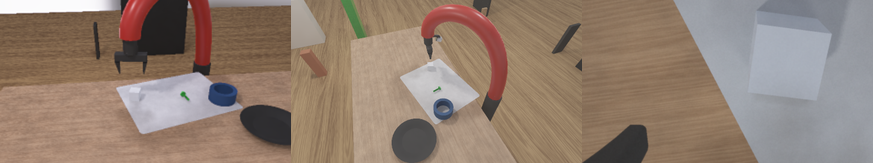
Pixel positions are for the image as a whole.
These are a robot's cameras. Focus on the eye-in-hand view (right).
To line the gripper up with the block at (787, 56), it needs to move 9mm to the right.
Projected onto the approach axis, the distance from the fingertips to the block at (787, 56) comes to 76mm.
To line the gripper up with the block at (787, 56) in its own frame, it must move 3mm up.
